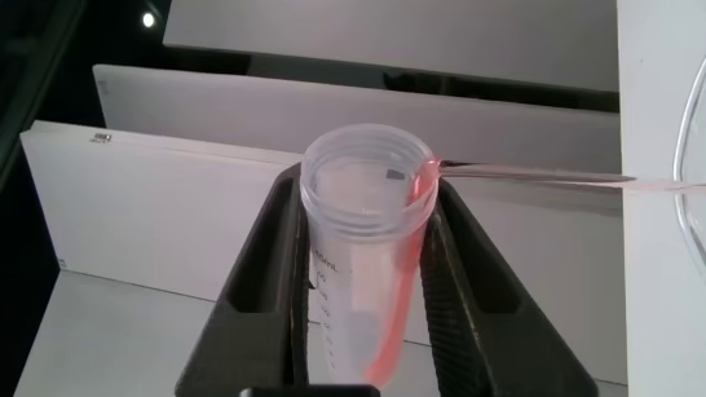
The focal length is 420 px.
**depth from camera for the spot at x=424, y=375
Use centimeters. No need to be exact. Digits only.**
97

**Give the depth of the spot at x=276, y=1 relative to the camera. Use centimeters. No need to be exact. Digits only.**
147

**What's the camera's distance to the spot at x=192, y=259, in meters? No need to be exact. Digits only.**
1.02

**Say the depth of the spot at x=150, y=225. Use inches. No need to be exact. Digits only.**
39

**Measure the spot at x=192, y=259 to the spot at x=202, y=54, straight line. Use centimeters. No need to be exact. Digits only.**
87

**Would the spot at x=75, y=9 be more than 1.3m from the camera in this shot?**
yep

